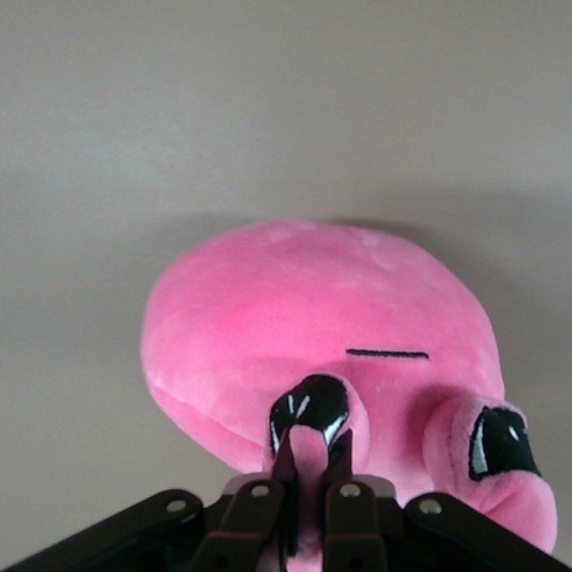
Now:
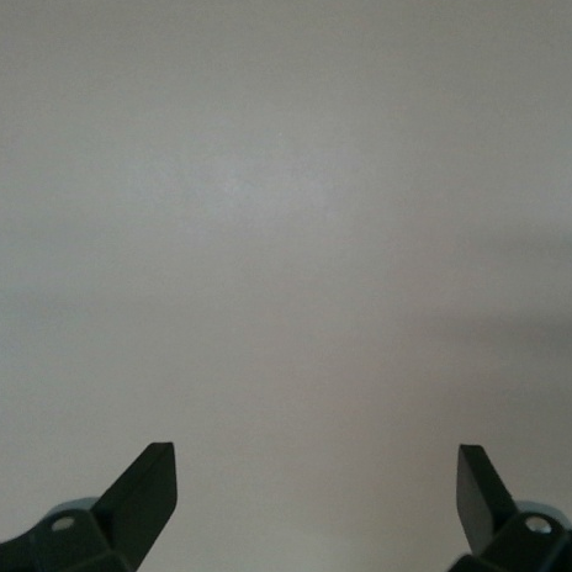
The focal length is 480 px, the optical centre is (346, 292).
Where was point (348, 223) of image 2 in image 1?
[193, 215]
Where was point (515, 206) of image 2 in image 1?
[457, 193]
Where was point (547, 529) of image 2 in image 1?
on the gripper
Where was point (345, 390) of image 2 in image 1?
[202, 468]
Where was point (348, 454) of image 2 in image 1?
hidden
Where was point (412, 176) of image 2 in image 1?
[296, 141]
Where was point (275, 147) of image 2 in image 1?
[61, 81]
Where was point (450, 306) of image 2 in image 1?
hidden
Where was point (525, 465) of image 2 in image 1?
hidden
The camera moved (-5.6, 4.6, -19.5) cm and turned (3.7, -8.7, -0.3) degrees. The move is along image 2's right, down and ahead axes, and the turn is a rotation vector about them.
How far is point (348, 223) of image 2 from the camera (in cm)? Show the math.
In image 1: (193, 215)
Lens distortion: small
Without the rotation = (193, 215) rotated by (-3.7, 8.7, 0.3) degrees = (271, 248)
Shift in x = 271 - 348 = -77 px
Pixels from centre = 271 - 346 = -75 px
Depth = (focal length * move right - pixels from centre * move ahead) / shift = (480 * (-5.6) - (-75) * (-19.5)) / (-77) = (-2688 - 1462.5) / (-77) = -4150.5 / (-77) = 53.9 cm
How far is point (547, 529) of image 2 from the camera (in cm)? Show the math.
In image 1: it moves with the camera, so can't triangulate
Depth by eye ~ 10.2 cm
